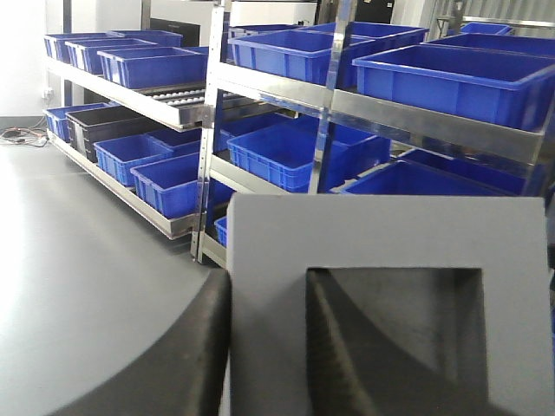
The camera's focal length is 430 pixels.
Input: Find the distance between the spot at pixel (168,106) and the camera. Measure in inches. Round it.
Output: 76 inches
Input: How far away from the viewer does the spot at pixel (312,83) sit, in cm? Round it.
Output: 147 centimeters
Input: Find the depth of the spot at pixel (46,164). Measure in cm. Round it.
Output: 322 centimeters
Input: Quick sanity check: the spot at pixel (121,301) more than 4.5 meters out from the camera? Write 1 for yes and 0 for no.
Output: 0
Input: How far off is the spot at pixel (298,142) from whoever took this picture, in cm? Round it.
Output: 202 centimeters
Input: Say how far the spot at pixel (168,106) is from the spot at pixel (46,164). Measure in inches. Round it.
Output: 70 inches
